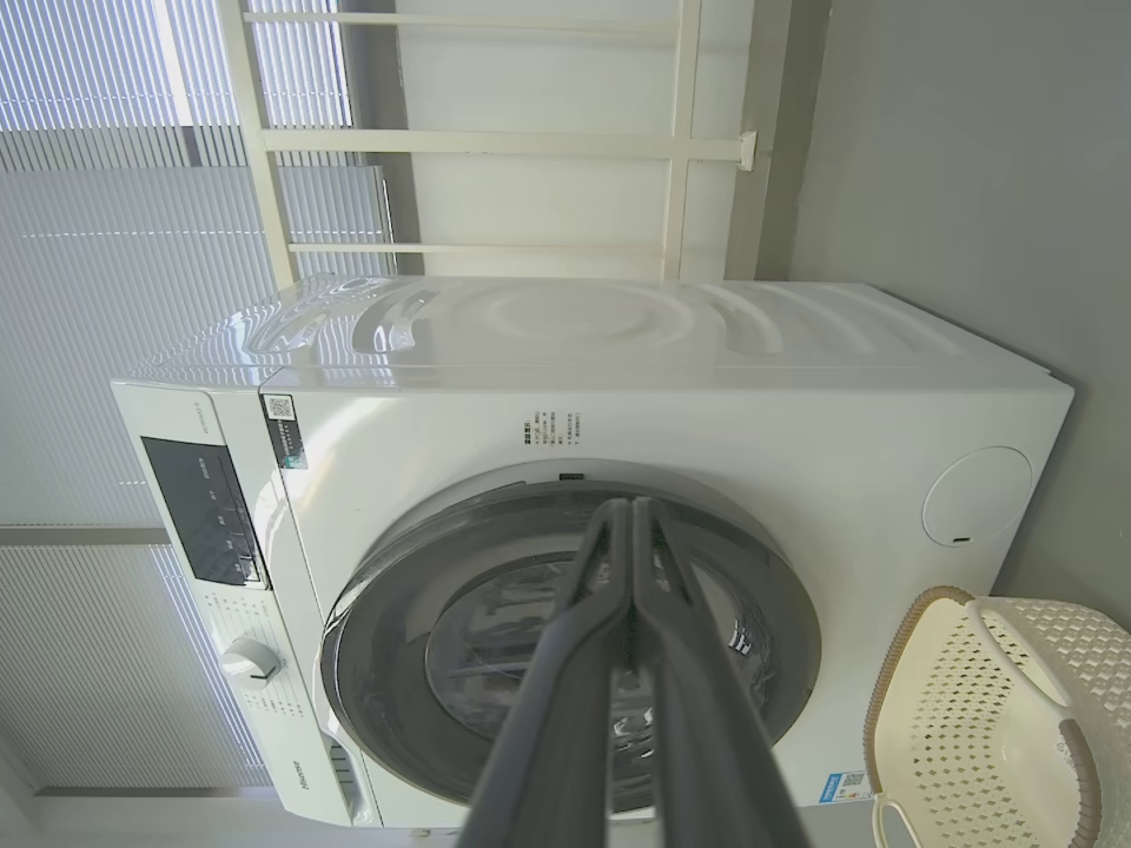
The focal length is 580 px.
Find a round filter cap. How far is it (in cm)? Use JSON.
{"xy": [977, 496], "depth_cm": 49.7}
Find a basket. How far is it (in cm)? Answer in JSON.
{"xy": [1098, 708], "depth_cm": 34.6}
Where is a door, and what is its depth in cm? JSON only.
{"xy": [379, 614], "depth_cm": 46.4}
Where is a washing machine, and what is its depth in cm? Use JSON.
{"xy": [801, 389], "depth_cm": 43.0}
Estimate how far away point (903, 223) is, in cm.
74.5
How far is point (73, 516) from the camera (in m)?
1.299
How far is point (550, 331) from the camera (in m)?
0.506
